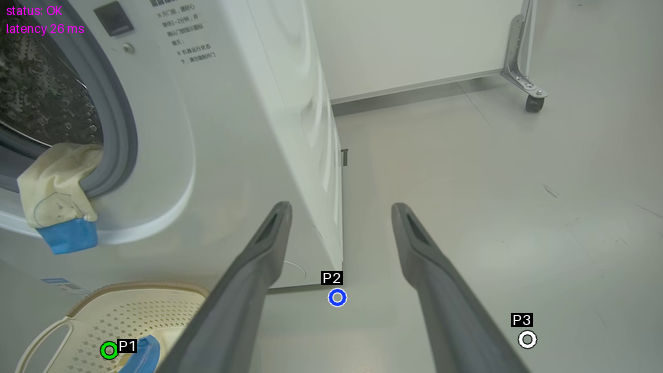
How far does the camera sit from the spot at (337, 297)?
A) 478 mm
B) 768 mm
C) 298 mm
A
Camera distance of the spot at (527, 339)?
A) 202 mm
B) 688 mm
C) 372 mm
C
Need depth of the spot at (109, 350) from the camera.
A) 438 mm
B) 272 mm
A
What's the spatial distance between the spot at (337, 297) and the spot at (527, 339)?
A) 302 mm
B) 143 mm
A
